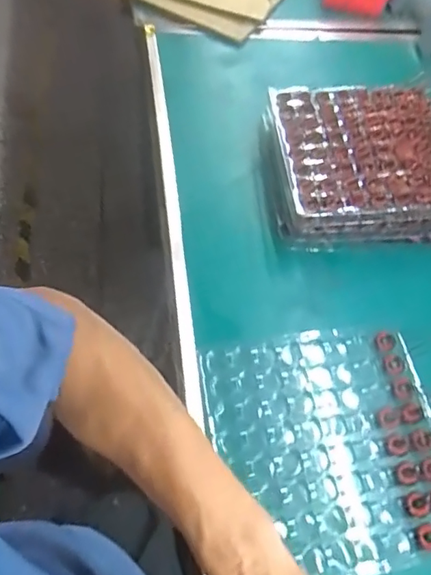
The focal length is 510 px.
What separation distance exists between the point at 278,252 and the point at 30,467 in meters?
0.605

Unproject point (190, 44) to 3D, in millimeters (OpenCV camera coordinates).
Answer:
(-51, -508, 1037)

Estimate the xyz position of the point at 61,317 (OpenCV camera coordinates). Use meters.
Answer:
(-0.101, 0.020, 0.338)

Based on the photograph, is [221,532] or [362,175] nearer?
[221,532]

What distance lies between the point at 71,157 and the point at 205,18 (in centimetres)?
80.0

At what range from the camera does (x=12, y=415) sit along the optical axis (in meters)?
0.283

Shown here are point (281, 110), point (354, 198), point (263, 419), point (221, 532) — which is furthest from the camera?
point (281, 110)

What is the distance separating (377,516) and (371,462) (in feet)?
0.198

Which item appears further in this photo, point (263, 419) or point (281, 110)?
point (281, 110)

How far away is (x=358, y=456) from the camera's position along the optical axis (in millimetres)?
616

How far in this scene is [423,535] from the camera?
58.1 cm

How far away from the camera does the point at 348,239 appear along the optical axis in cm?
76.8

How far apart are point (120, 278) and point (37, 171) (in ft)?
1.540

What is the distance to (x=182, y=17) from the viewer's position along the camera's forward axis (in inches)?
42.42

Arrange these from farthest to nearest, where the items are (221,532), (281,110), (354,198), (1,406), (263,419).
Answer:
1. (281,110)
2. (354,198)
3. (263,419)
4. (221,532)
5. (1,406)

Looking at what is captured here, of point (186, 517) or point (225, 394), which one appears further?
point (225, 394)

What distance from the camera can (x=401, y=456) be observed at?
62.3 centimetres

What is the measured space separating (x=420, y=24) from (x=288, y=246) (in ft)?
2.465

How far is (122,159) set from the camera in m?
1.743

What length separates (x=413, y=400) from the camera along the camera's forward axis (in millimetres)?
654

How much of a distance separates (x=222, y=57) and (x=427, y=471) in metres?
0.850

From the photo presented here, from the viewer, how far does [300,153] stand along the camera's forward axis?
0.784 m

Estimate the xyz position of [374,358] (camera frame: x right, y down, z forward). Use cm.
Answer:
(21.7, 9.6, 69.1)
